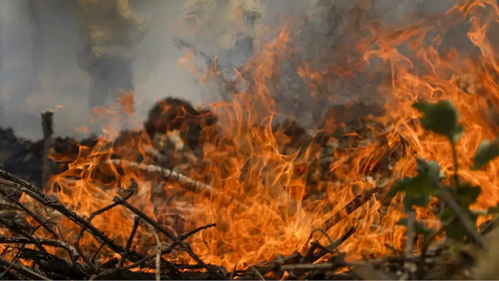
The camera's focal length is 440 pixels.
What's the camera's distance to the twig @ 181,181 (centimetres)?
I'd estimate 149.9 centimetres.
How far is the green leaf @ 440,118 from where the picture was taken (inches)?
I'd say 18.9 inches.
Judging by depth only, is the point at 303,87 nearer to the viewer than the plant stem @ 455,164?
No
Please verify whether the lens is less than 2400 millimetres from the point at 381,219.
Yes
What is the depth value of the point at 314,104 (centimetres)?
Looks like 145.8 centimetres.
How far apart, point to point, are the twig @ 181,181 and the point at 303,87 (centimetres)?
Looks like 52.3 centimetres.
